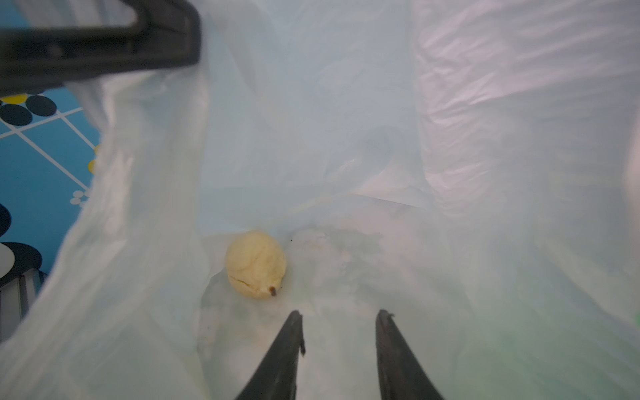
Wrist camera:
The spot at pixel (202, 372) and the spot at pixel (323, 362): distance (inches)? A rough figure will do. Write numbers in words.
Answer:
five inches
How much farther from the camera is the spot at pixel (246, 248) than the spot at pixel (516, 386) (inches)? A rough figure will do. Write numbers in words.
Answer:
three inches
closer one? the spot at pixel (302, 306) / the spot at pixel (323, 362)
Answer:
the spot at pixel (323, 362)
please estimate depth for the spot at pixel (202, 372)
(in inches) A rough figure will do. Write numbers in words.
Answer:
nine inches
What's the camera depth reading for the spot at pixel (325, 314) (inches)? A rough figure will do. Write numbers in words.
Answer:
ten inches
How far is the spot at pixel (516, 386) away from the spot at pixel (404, 271) (inches)? A rough figure will do. Write numbers in words.
Answer:
five inches
